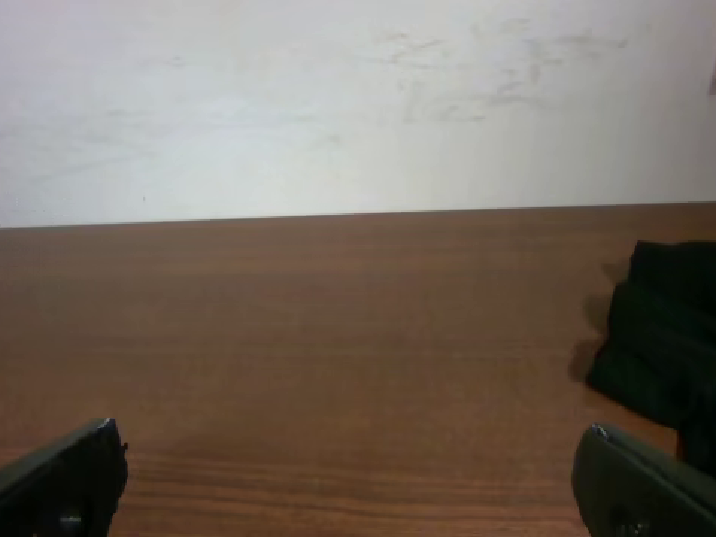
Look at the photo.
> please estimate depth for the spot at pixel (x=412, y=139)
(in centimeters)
58.6 cm
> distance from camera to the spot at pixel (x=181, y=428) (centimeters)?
33.1 cm
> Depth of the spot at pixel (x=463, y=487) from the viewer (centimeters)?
27.8 cm
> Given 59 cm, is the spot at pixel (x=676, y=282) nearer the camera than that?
Yes
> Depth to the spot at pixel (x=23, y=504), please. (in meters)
0.066 m
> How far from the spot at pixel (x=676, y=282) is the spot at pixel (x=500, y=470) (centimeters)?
25.0 cm
